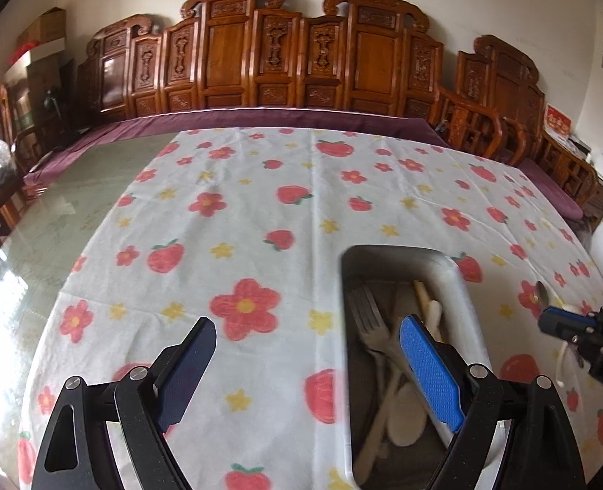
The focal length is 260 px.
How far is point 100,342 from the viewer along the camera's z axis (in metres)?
0.20

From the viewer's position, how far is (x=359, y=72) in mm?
998

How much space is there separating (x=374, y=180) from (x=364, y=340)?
0.990 ft

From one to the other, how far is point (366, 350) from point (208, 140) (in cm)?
52.6

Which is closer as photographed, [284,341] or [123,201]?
[284,341]

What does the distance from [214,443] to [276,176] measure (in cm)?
37.7

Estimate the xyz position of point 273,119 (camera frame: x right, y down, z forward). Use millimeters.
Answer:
(-111, -488, 932)

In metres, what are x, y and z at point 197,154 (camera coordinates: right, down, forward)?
(-0.212, -0.184, 0.477)

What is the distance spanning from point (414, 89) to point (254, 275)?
1.23 m

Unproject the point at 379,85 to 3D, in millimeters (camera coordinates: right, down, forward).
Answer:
(361, -754, 1023)

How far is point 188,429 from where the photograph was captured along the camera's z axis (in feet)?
0.52

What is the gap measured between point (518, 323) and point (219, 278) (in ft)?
1.21

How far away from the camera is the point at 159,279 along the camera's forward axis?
0.26m

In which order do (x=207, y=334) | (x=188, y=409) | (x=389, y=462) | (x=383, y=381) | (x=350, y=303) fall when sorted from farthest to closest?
(x=350, y=303)
(x=383, y=381)
(x=188, y=409)
(x=389, y=462)
(x=207, y=334)

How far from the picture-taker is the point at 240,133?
21.69 inches

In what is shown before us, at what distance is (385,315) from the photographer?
243 millimetres

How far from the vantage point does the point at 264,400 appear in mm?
184

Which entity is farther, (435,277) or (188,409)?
(435,277)

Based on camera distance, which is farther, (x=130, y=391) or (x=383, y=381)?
(x=383, y=381)

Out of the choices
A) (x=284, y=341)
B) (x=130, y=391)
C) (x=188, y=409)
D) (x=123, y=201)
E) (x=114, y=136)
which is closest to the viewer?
(x=130, y=391)

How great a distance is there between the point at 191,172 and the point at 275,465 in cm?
44.3

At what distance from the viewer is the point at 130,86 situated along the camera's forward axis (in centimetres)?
100.0

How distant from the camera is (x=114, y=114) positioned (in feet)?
3.51
